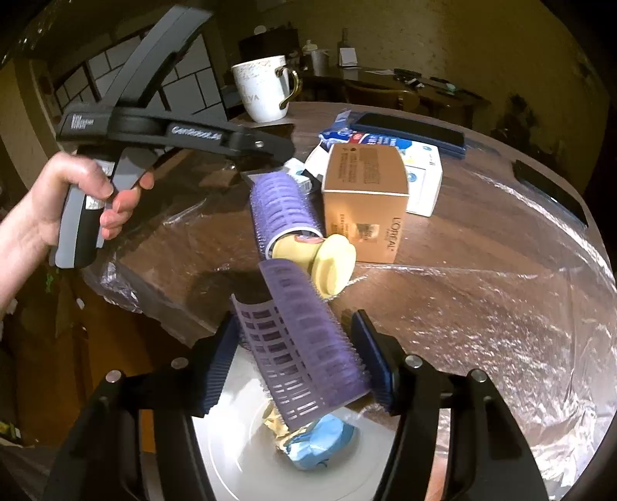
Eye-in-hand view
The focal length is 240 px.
How far back from the lens is point (496,289)? Answer in a sentence. Answer: The camera is separated from point (496,289) by 126 millimetres.
I need to know: is point (489,290) nearer the camera than point (397,91) is? Yes or no? Answer: Yes.
Is point (413,106) out past 2000 millimetres from the camera? Yes or no? Answer: No.
What distance is point (219,367) from the camera at? Answer in a sentence. Answer: Measured from the camera, point (219,367) is 82 millimetres away.
Work out whether point (339,369) or point (240,227) is the more distant one. Answer in a sentence. Answer: Given point (339,369) and point (240,227), the farther one from the lens is point (240,227).
What is the direct line distance between point (413,106) and point (496,289)? Answer in a sentence. Answer: The direct distance between point (413,106) and point (496,289) works out to 1080 millimetres.
